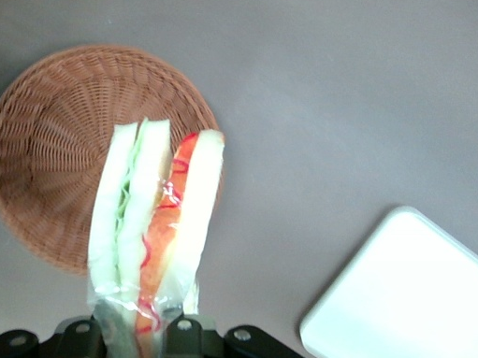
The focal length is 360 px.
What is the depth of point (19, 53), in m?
0.465
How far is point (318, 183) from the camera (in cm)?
51.8
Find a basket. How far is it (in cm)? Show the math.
Pixel: (54, 118)
Endpoints: (7, 224), (157, 58)
Size in pixels = √((157 − 7)² + (224 − 58)²) = 224 px
Physical size ≈ 27.3 cm
Depth = focal length × physical size ÷ size in pixels = 360 × 27.3 ÷ 224 = 43.9 cm
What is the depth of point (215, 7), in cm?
47.1
